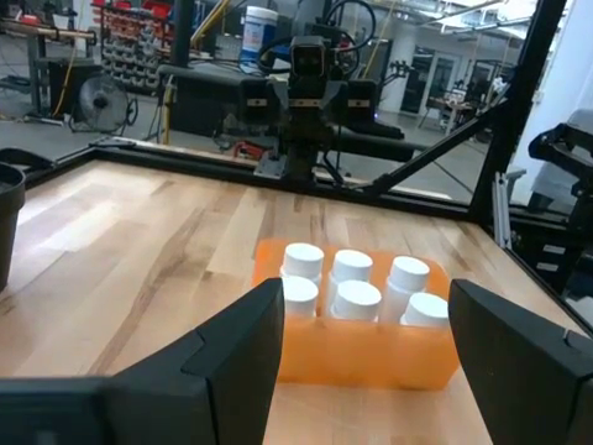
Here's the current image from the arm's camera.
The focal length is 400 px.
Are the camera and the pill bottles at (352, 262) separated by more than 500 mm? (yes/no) No.
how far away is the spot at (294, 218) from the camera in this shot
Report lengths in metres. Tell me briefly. The depth of the spot at (294, 218) is 0.657 m.
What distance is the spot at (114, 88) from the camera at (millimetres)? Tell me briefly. The spot at (114, 88) sits 3429 mm from the camera.
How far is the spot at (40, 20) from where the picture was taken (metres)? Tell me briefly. The depth of the spot at (40, 20) is 3.707 m.
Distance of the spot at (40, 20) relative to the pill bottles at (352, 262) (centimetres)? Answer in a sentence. In the real scene, the pill bottles at (352, 262) and the spot at (40, 20) are separated by 442.7 cm, point to point.
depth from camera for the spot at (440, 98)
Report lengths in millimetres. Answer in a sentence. Looking through the camera, the spot at (440, 98) is about 4207 mm away.
